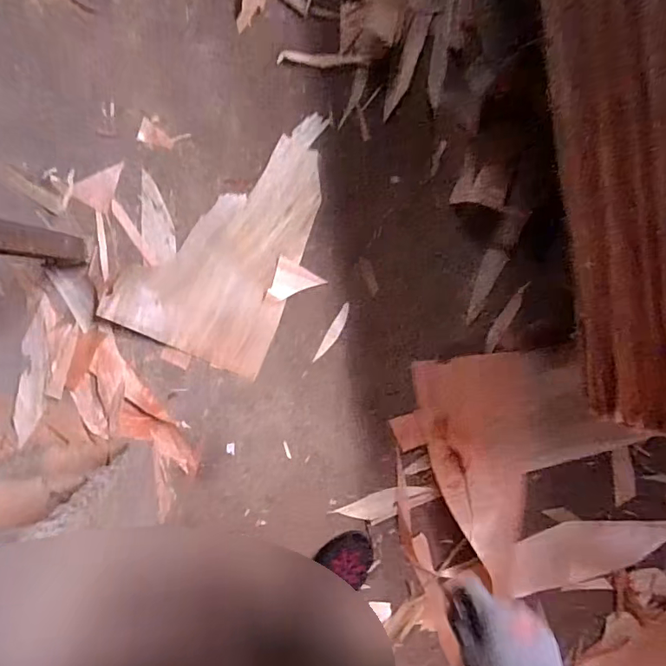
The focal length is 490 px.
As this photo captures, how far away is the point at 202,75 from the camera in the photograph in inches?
33.83

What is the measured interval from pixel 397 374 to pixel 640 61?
1.884 feet

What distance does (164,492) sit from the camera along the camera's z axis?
90.2 cm

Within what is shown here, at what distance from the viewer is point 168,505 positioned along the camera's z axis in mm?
906

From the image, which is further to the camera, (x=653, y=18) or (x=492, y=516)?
(x=492, y=516)

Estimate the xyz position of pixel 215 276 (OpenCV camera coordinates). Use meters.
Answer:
(-0.208, -0.100, 0.874)

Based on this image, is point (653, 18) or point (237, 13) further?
point (237, 13)

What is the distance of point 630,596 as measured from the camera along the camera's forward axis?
0.99 metres

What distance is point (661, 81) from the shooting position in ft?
1.57

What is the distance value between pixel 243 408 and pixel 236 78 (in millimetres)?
583

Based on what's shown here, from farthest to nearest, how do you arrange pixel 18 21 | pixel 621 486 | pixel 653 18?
pixel 621 486
pixel 18 21
pixel 653 18

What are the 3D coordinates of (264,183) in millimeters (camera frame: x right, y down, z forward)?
(-120, -264, 872)

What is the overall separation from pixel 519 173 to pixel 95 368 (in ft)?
2.69

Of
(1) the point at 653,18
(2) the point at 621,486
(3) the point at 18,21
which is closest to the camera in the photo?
(1) the point at 653,18

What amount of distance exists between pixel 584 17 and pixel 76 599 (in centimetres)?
92.0

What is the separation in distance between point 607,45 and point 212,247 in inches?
24.86

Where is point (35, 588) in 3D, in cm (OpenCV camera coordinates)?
(-31.0, 26.6, 51.5)

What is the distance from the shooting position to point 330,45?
866 millimetres

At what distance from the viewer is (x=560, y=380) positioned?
0.90 m

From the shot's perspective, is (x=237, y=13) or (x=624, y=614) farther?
(x=624, y=614)

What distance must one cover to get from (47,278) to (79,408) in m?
0.23

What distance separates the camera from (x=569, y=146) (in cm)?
64.4

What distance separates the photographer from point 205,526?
91.8cm
